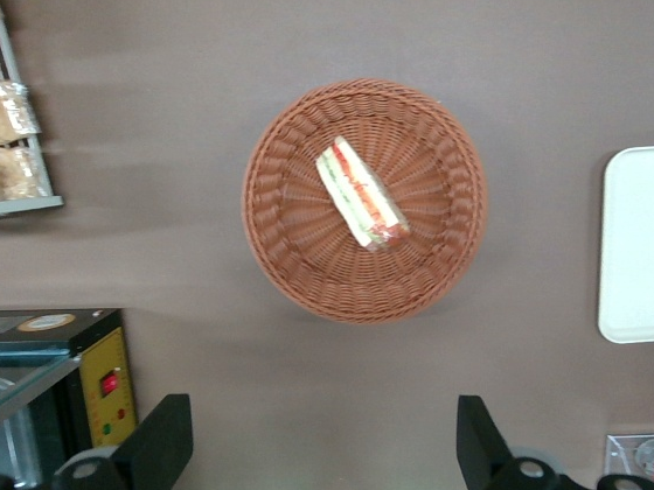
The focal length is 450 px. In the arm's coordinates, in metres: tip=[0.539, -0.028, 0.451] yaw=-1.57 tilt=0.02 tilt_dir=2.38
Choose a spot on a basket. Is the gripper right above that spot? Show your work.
Basket: pixel (284, 252)
Where the gripper would land: (355, 236)
Error right in the picture ≈ -0.093 m
Error up in the picture ≈ -0.020 m
Picture right, in the arm's axes = (cos(yaw), sin(yaw)) = (cos(-1.57), sin(-1.57)) = (0.001, -1.000)
Picture up, in the arm's axes = (-sin(yaw), cos(yaw)) = (1.000, 0.001)
Move = error right · picture right + error up · picture up = -0.093 · (0.001, -1.000) + (-0.020) · (1.000, 0.001) = (-0.020, 0.093) m
Target = tip + move = (0.539, -0.028) + (-0.020, 0.093) = (0.519, 0.065) m
Distance to move = √((-0.020)² + 0.093²) = 0.095 m
Lined up (within 0.02 m)? 0.095 ≥ 0.02, so no
